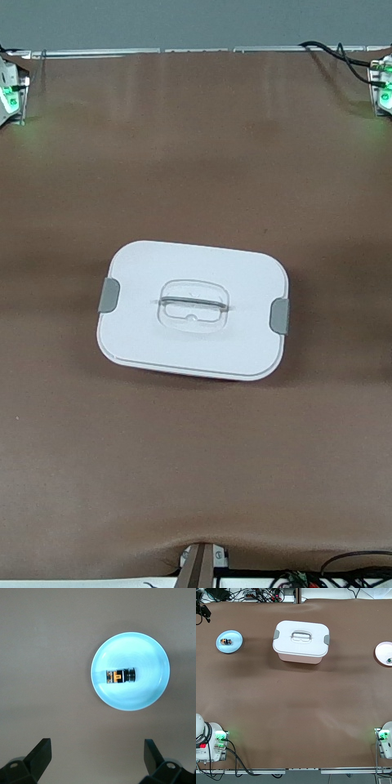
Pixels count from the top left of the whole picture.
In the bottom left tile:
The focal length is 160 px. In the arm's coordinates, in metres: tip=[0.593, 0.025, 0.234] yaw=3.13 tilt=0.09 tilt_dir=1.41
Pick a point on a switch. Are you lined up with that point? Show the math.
Switch: pixel (119, 675)
Going straight down, the gripper lands at: (104, 697)
Error right in the picture ≈ 0.035 m
Error up in the picture ≈ 0.054 m
Picture right, in the arm's axes = (cos(yaw), sin(yaw)) = (cos(3.13), sin(3.13)) = (-1.000, 0.012)
Picture up, in the arm's axes = (-sin(yaw), cos(yaw)) = (-0.012, -1.000)
Move = error right × picture right + error up × picture up = 0.035 × (-1.000, 0.012) + 0.054 × (-0.012, -1.000) = (-0.036, -0.054) m
New position = tip + move = (0.593, 0.025) + (-0.036, -0.054) = (0.557, -0.029) m
Distance to move = √((-0.036)² + (-0.054)²) = 0.065 m
Lined up (within 0.02 m)? 0.065 ≥ 0.02, so no
